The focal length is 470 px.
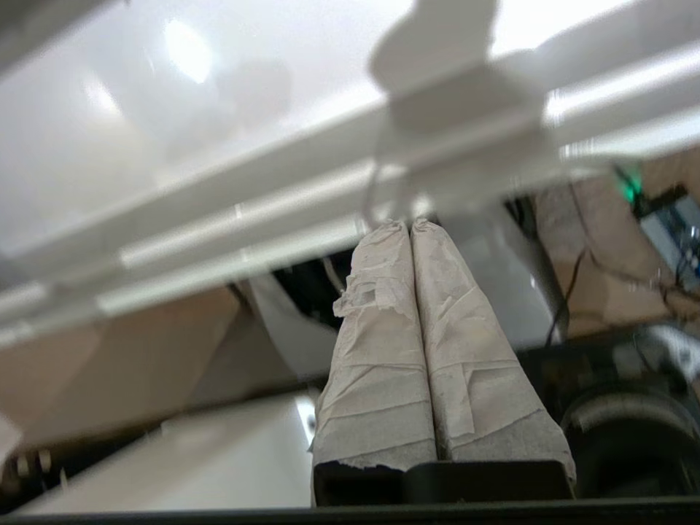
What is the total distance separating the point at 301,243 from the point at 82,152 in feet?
1.346

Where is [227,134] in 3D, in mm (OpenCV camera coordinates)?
(-143, -149, 552)

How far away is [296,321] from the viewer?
2.968 ft

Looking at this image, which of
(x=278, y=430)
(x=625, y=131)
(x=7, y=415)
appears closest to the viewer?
(x=625, y=131)

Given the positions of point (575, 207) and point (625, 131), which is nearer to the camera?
point (625, 131)

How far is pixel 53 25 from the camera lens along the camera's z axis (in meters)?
0.511

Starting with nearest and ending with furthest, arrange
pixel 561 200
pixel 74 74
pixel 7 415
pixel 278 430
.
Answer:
pixel 278 430
pixel 74 74
pixel 561 200
pixel 7 415

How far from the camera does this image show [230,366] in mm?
1088

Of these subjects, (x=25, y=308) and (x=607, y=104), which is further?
(x=25, y=308)

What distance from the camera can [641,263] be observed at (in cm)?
94.3

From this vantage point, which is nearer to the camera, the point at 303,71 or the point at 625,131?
the point at 625,131

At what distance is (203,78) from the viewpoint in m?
0.513

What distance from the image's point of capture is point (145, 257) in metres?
0.489

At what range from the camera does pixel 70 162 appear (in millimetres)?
624

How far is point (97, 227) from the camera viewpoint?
2.226 feet

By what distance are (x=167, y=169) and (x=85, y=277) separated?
0.164 m

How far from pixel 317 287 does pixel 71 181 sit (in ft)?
1.400

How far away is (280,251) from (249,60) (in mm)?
240

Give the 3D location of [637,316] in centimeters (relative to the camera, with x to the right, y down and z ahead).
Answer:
(63.7, 12.1, 101.5)

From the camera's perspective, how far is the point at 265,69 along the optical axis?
494mm

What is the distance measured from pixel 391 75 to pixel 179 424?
0.415 m

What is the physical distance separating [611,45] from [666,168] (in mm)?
574

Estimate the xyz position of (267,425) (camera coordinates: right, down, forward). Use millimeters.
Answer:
(-66, 131, 380)
